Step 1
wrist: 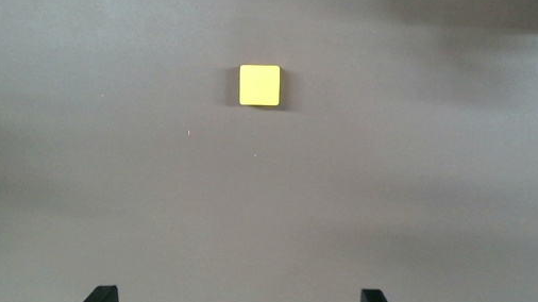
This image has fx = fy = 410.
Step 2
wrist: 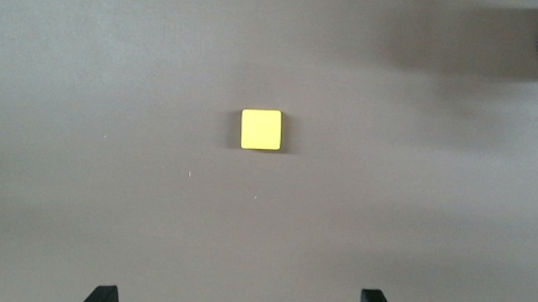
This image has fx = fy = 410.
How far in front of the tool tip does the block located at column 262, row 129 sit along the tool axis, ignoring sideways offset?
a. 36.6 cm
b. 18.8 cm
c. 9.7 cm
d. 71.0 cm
a.
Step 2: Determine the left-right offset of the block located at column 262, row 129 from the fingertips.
0.3 cm to the right
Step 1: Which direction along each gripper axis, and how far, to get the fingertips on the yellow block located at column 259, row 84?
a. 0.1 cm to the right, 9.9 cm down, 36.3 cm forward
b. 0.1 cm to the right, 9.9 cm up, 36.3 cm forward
b.
